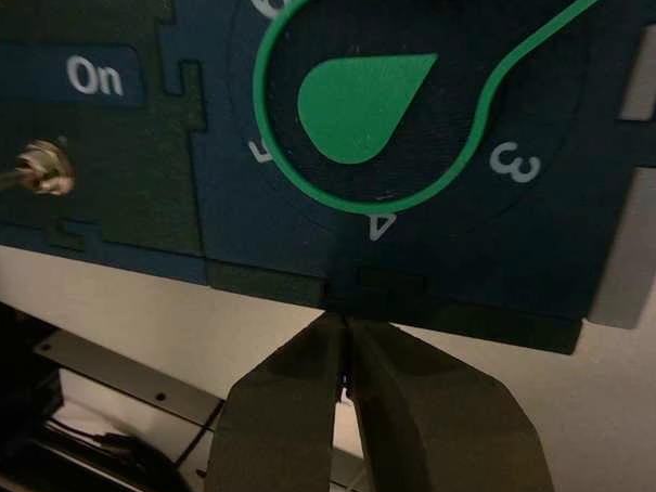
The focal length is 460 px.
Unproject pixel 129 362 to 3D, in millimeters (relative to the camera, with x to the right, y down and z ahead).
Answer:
(-214, 126, 489)

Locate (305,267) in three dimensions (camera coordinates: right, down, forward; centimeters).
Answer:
(-0.6, 0.6, 12.2)

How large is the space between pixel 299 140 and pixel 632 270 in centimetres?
7.4

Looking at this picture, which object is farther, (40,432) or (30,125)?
(40,432)

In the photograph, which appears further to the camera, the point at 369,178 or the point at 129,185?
the point at 129,185

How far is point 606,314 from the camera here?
0.341 ft

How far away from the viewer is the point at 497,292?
0.109 meters

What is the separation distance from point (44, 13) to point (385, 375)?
0.119 m

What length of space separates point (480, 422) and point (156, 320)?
245 mm

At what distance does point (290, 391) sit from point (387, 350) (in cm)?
2.8

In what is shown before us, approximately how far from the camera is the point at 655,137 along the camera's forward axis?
0.283ft

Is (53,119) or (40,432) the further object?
(40,432)

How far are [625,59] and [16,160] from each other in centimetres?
15.6

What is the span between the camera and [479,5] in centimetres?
6.9

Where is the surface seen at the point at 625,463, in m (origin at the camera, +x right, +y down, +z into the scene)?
(0.142, 0.105, 0.225)

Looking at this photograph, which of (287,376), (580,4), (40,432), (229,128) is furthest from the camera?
(40,432)

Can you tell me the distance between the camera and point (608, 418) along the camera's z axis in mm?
217

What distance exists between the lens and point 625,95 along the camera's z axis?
3.33 inches

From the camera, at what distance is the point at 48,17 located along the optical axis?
112 millimetres

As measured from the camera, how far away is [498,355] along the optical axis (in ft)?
0.721

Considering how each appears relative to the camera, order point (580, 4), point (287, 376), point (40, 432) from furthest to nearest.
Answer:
point (40, 432)
point (287, 376)
point (580, 4)

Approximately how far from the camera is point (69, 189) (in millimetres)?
135

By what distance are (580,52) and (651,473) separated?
0.744 feet
